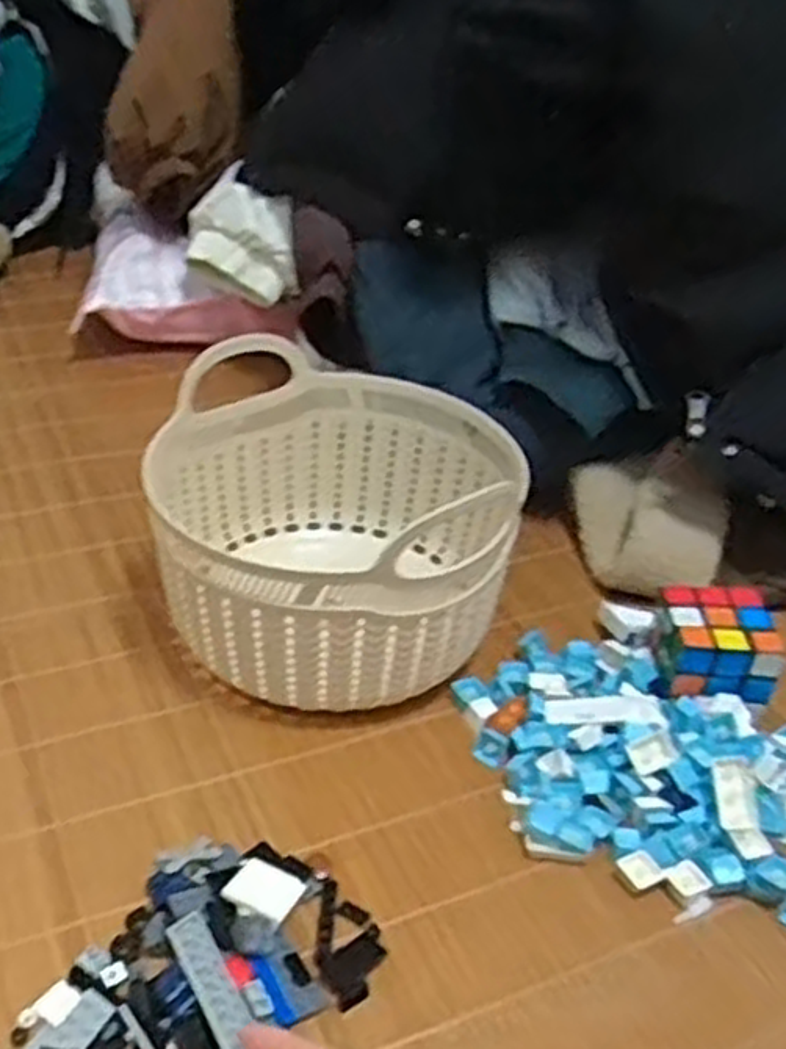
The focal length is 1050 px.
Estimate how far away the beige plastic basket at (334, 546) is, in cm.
65.6
